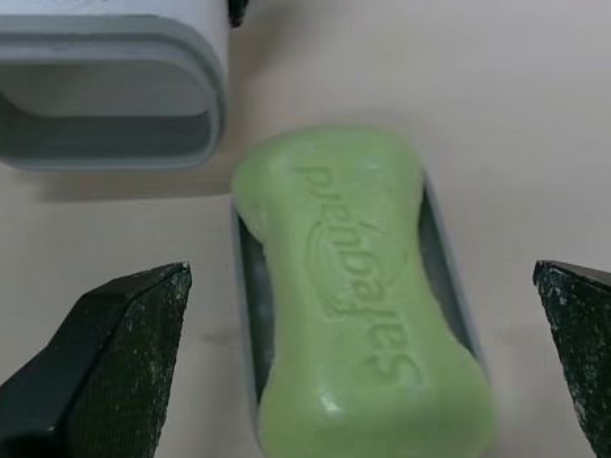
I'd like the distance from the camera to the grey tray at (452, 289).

The distance between the lens and the grey tray at (452, 289) is 0.133m.

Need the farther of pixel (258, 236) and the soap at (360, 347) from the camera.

Between pixel (258, 236) and the soap at (360, 347), the object deeper in the scene is pixel (258, 236).

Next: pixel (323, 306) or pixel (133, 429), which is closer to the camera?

The nearer to the camera, of pixel (323, 306) and pixel (133, 429), is pixel (133, 429).

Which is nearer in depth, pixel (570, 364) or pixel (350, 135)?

Of pixel (570, 364) and pixel (350, 135), the camera is closer to pixel (570, 364).

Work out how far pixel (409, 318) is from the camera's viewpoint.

Relative to the camera, pixel (409, 318) sits at a depth of 0.103m.

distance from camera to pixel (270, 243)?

Along the camera's viewing axis, pixel (270, 243) is 0.119m out.

